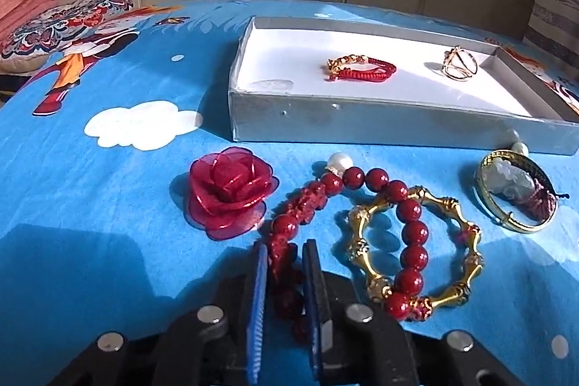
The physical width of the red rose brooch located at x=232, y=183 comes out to 1.7 inches.
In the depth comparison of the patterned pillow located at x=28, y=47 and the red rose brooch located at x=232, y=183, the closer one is the red rose brooch.
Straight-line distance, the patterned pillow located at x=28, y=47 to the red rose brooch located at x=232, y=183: 26.4 inches.
